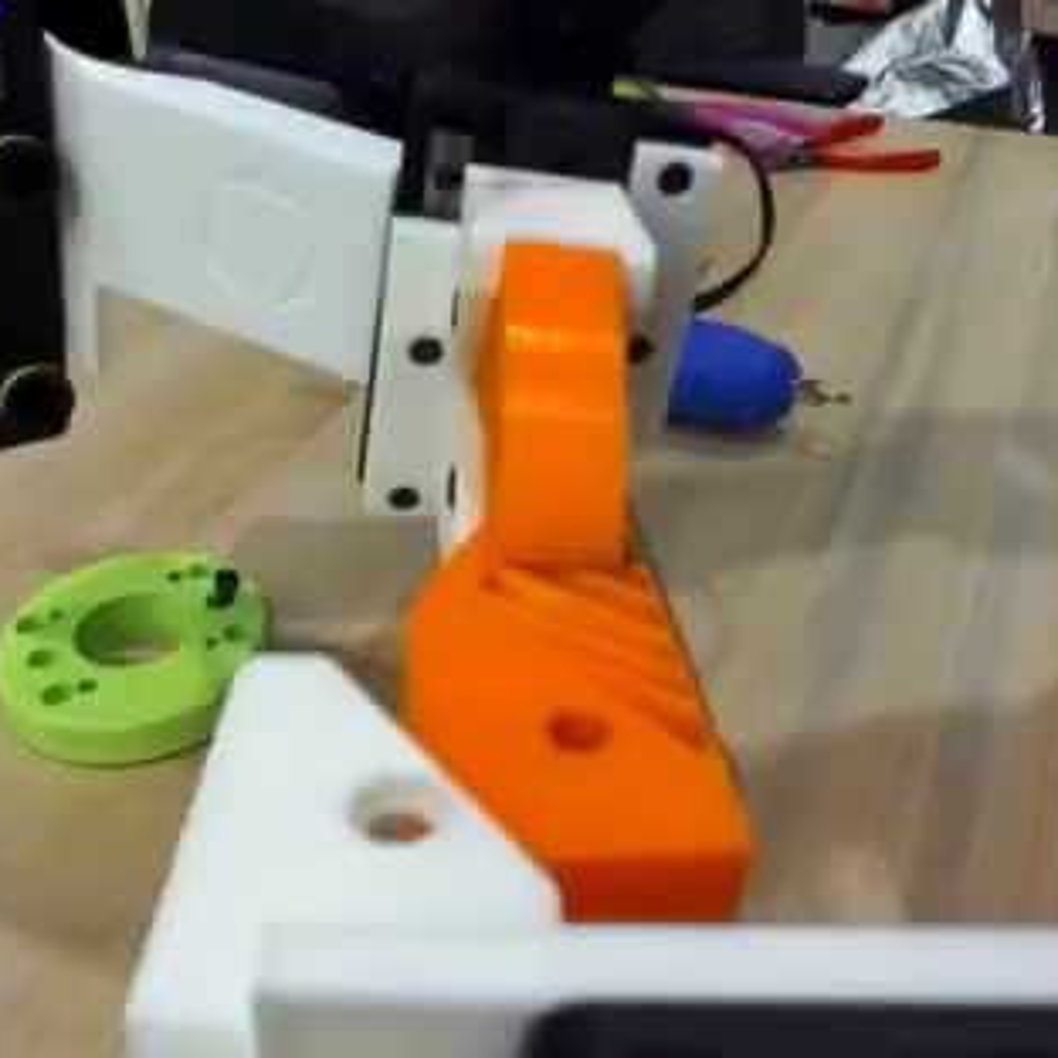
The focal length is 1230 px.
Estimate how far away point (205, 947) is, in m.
0.12
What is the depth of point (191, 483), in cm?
51.1
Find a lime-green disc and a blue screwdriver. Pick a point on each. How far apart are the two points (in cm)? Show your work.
Lime-green disc: at (127, 645), depth ≈ 42.2 cm
Blue screwdriver: at (744, 384), depth ≈ 51.8 cm
Difference in the image plane ≈ 24.6 cm
Depth difference = 51.8 - 42.2 = 9.6 cm
Straight-line distance = sqrt(difference in the image plane^2 + depth difference^2) = sqrt(24.6^2 + 9.6^2) = 26.4 cm
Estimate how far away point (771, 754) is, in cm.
38.7
